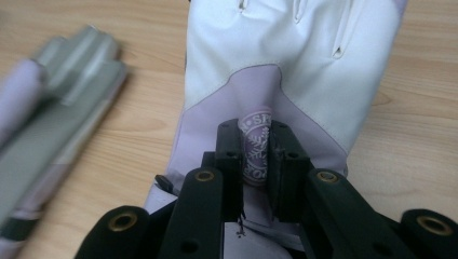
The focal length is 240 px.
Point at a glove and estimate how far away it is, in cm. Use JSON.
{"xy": [286, 59], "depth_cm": 9.6}
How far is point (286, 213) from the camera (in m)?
0.078
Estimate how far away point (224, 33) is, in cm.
10.0
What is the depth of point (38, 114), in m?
0.192
